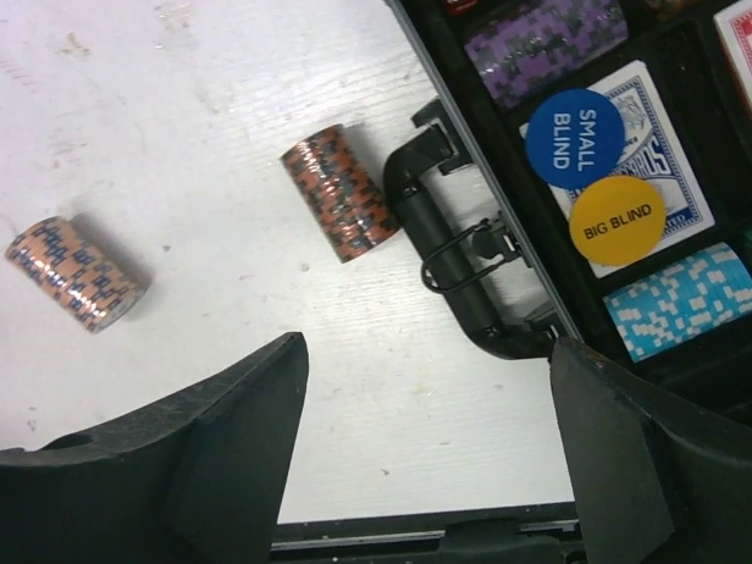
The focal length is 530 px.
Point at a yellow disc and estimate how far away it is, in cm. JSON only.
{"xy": [615, 221], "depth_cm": 27.1}
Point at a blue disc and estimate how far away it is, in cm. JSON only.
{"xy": [576, 126], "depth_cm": 26.0}
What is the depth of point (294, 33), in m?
0.294
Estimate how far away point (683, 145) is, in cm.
27.0
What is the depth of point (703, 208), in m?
0.269
